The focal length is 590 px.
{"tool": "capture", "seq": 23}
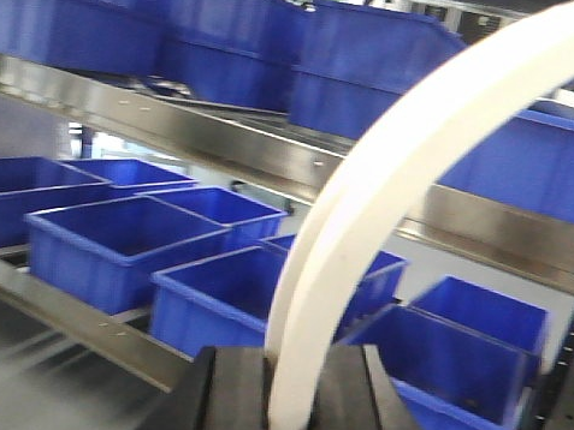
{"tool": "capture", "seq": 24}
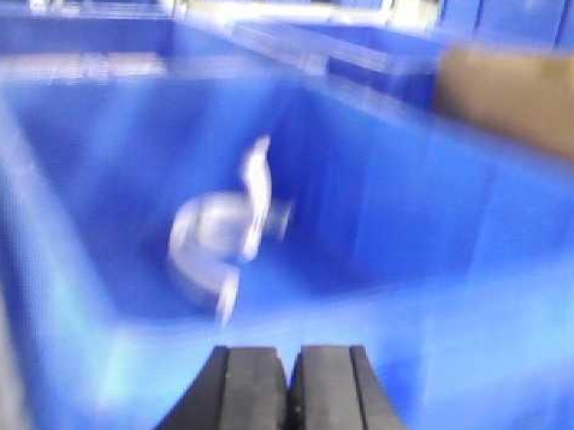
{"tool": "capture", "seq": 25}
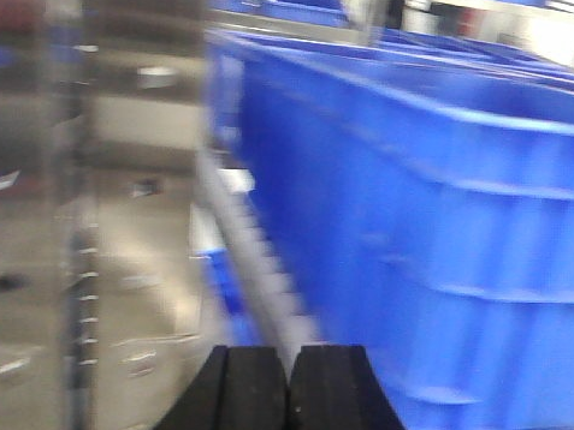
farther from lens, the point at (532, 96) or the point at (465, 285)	point at (532, 96)
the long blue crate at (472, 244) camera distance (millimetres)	280
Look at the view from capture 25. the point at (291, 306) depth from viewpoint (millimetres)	435
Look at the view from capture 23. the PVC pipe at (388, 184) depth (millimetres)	85
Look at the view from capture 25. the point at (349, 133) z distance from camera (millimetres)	365
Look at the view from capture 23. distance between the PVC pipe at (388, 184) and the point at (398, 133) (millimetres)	9
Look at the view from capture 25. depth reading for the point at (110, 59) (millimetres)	235
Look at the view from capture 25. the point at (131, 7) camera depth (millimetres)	227
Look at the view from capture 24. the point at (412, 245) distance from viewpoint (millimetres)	512
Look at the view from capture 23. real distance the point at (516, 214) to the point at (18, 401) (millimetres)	1494
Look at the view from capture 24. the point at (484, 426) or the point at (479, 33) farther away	point at (479, 33)
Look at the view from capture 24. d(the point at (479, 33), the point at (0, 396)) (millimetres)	1021
